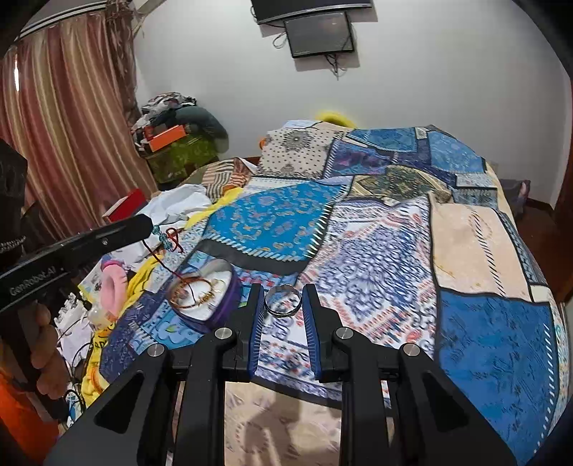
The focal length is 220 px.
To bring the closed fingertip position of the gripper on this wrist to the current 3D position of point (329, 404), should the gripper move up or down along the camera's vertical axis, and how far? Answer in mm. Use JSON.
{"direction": "down", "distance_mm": 82}

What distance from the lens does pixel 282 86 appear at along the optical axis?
1269mm

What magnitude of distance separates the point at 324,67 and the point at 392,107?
0.502m

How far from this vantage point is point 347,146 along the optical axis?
0.638 m

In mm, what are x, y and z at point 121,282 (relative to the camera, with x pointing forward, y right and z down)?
(576, -515, 148)

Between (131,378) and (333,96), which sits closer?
(131,378)

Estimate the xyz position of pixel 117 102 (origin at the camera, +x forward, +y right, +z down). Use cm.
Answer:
(125.4, -139.6, -116.2)

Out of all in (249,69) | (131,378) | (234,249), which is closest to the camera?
(131,378)

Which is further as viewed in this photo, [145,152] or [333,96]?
[145,152]

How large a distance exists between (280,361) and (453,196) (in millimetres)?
458

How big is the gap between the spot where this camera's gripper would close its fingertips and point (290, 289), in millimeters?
118

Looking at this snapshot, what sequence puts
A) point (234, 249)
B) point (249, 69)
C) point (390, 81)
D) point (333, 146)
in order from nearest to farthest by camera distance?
1. point (234, 249)
2. point (333, 146)
3. point (390, 81)
4. point (249, 69)

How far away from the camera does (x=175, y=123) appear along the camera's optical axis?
1347 millimetres

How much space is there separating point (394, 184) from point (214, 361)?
47.6cm

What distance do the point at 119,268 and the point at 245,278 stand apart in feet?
1.987

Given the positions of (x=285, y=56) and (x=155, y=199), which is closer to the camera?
(x=155, y=199)

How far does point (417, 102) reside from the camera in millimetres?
992

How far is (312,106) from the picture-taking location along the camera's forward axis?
1306 mm

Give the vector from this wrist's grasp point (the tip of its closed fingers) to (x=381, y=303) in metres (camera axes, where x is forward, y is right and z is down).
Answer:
(0.056, 0.095, 0.025)

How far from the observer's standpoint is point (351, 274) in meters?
0.215

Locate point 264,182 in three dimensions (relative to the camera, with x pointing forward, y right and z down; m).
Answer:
(0.654, -0.044, -0.165)

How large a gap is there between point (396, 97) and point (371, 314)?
143.3 centimetres

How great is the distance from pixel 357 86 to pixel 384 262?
1371mm

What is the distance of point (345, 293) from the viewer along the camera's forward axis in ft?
0.669

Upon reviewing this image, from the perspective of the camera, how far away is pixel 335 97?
1.203 meters

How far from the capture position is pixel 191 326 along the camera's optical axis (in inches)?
9.70

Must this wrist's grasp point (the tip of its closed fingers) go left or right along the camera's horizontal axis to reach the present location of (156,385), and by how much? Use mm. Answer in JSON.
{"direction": "left", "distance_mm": 40}
